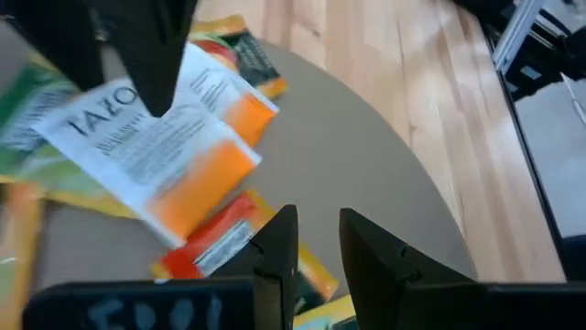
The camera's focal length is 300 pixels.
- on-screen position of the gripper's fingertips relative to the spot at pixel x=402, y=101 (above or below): below
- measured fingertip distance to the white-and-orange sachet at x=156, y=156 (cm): 9.2
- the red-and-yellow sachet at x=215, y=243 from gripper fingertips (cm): 6.3
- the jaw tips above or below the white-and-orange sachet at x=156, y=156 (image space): below
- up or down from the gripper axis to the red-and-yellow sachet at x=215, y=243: down
